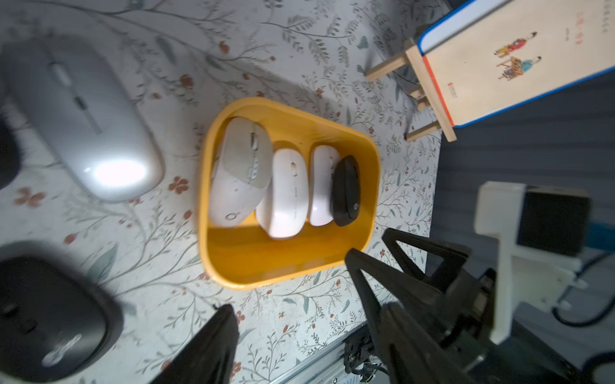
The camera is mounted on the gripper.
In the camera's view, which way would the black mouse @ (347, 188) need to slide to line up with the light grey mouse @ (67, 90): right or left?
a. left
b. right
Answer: a. left
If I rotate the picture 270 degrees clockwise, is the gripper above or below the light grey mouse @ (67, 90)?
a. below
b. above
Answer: b. above
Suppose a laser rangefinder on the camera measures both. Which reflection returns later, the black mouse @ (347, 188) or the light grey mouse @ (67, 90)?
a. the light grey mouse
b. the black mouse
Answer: b. the black mouse
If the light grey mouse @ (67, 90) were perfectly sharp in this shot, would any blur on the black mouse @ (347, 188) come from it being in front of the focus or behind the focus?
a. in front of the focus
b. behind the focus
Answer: b. behind the focus
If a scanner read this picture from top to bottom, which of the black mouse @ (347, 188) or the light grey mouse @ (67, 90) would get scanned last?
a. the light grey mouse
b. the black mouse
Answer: b. the black mouse
